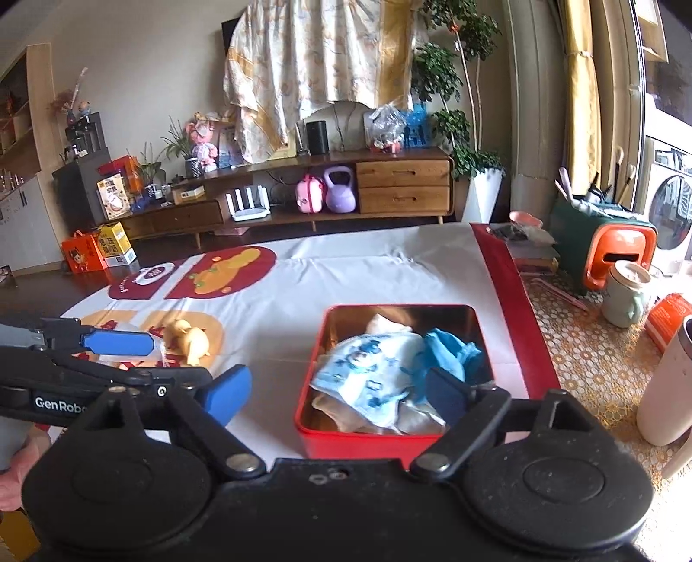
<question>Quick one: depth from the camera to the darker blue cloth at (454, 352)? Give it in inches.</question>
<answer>About 11.9 inches.</answer>
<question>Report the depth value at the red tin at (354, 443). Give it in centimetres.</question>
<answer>It's 24.4 centimetres away.</answer>
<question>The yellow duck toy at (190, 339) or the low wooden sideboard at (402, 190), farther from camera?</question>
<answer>Probably the low wooden sideboard.</answer>
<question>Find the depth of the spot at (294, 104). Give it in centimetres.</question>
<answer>Estimated at 161.3 centimetres.</answer>
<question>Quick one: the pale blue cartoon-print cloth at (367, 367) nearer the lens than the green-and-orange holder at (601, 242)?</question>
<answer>Yes.</answer>
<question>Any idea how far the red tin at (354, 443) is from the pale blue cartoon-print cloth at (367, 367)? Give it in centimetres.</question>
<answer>My estimate is 7.7 centimetres.</answer>
